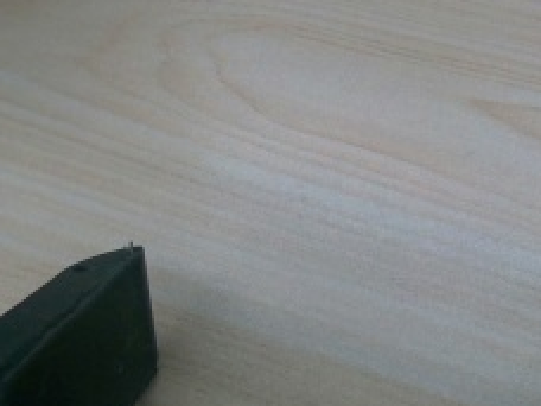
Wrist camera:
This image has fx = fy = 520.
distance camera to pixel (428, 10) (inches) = 5.5
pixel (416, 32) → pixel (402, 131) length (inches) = 1.3
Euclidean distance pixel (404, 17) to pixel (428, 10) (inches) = 0.3
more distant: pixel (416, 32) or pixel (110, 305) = pixel (416, 32)
